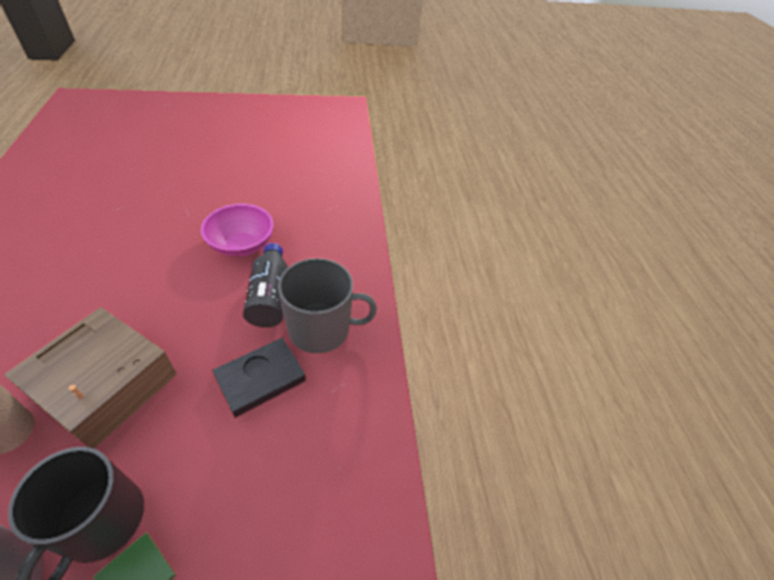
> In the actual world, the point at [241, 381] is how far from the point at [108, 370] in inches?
5.8
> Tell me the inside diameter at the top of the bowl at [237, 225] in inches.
4.1
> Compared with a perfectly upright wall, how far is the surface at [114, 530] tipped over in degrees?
0
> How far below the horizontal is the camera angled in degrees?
49
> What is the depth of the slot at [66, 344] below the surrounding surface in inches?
0.2
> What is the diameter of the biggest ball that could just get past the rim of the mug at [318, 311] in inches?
3.5
